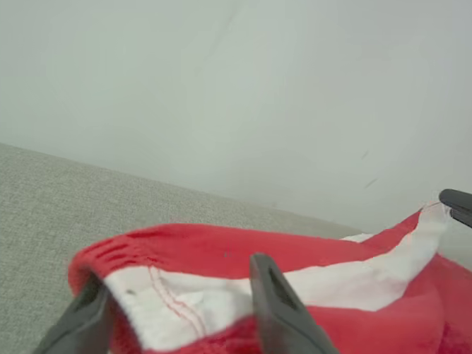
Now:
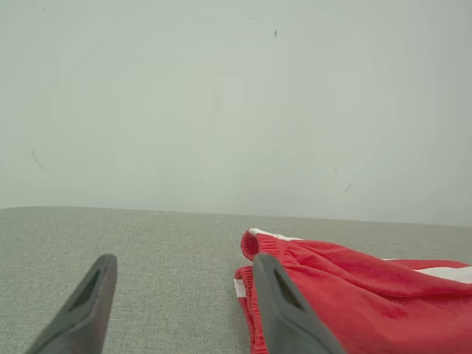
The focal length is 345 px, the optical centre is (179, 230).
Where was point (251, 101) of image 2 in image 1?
[285, 26]
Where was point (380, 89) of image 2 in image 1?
[457, 61]
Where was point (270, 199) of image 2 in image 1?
[269, 180]
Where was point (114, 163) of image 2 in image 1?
[52, 75]
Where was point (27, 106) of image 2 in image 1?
out of view
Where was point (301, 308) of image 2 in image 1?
on the gripper
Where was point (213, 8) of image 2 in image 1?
out of view
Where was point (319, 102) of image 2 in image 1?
[376, 55]
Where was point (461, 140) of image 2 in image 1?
out of view
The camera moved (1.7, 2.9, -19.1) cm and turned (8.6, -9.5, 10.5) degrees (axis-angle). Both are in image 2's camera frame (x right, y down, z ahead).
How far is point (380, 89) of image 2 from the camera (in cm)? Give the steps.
Match in image 1: (457, 61)
Lens distortion: too large to triangulate
Depth by eye: about 53.5 cm
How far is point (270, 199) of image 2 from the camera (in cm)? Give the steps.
Match in image 1: (269, 180)
Lens distortion: small
Corrected for the turn = (269, 180) rotated by (-8.6, 9.5, -10.5) degrees = (325, 209)
Disparity in x = 325 - 270 = 55 px
Pixels from centre = 325 - 179 = 146 px
Depth = (focal length * move right - pixels from centre * move ahead) / disparity = (345 * 1.7 - 146 * (-19.1)) / 55 = (586.5 - (-2788.6)) / 55 = 3375.1 / 55 = 61.4 cm
